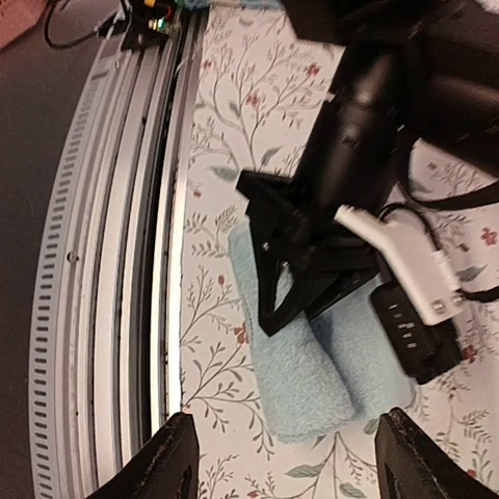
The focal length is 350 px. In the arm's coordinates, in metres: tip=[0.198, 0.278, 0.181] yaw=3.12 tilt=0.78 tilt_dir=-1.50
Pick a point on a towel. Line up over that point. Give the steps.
Towel: pixel (327, 371)
Where the gripper would land: (305, 393)
Error right in the picture ≈ 0.015 m
Error up in the picture ≈ 0.014 m
Picture right, in the arm's axes = (cos(yaw), sin(yaw)) = (cos(3.12), sin(3.12)) = (-1.000, 0.022)
Picture up, in the arm's axes = (-sin(yaw), cos(yaw)) = (-0.022, -1.000)
Move = error right · picture right + error up · picture up = 0.015 · (-1.000, 0.022) + 0.014 · (-0.022, -1.000) = (-0.015, -0.014) m
New position = tip + move = (0.198, 0.278) + (-0.015, -0.014) = (0.183, 0.264) m
Length of the move = √((-0.015)² + (-0.014)²) = 0.021 m
Lined up before the move (within 0.02 m)? 0.021 ≥ 0.02, so no
